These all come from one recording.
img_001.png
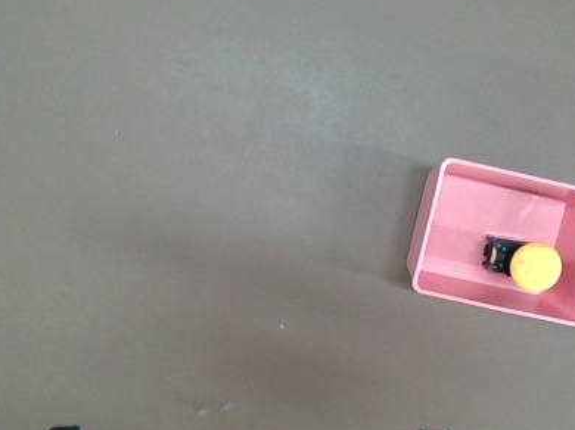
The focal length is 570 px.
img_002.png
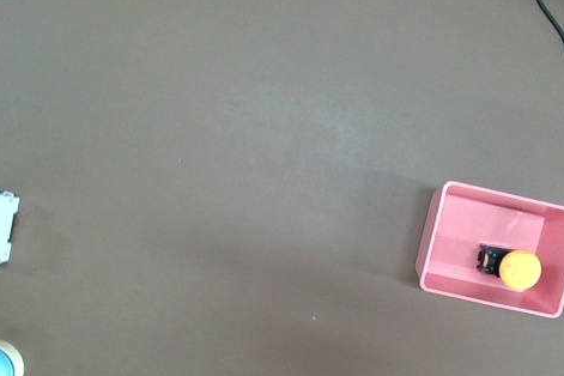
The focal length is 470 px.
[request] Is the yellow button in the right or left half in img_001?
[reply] Right
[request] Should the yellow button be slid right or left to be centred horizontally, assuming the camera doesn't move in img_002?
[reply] Left
